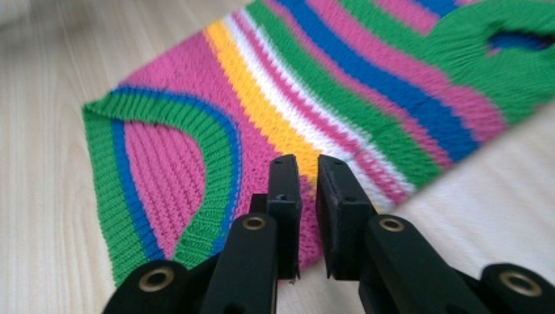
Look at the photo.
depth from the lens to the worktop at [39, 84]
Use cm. Roughly 23.3 centimeters from the viewpoint.
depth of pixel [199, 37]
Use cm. Roughly 18.8 centimeters from the viewpoint.
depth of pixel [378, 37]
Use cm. Roughly 14.7 centimeters from the viewpoint.
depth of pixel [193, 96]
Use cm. Roughly 16.9 centimeters from the viewpoint.
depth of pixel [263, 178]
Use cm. Roughly 12.3 centimeters from the viewpoint.
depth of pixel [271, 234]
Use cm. Roughly 6.4 centimeters from the viewpoint.
